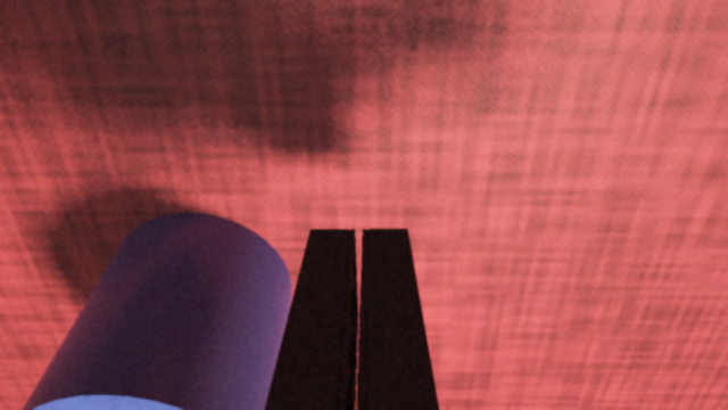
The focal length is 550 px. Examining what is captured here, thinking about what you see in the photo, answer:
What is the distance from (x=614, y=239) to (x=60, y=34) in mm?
134

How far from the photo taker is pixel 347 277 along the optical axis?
77 millimetres

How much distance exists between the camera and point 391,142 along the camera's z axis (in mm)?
124

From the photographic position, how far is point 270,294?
130 millimetres

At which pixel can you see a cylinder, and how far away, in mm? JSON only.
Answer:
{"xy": [175, 322], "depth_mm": 107}

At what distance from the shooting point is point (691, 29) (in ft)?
0.359

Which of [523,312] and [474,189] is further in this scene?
[523,312]

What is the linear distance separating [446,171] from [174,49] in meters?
0.064

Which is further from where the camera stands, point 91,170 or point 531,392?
point 531,392

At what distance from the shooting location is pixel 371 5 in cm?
10.7

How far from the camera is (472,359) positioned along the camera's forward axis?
16.5 cm

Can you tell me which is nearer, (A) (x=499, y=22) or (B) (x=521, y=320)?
(A) (x=499, y=22)

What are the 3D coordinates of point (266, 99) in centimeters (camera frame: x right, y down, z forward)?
(-2.1, -2.3, 11.9)

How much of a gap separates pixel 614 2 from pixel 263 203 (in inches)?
3.40

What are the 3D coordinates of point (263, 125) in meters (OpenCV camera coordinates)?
(-0.022, -0.017, 0.122)

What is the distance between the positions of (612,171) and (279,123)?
77 millimetres

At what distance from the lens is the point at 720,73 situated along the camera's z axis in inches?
4.51

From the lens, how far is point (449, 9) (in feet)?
0.354
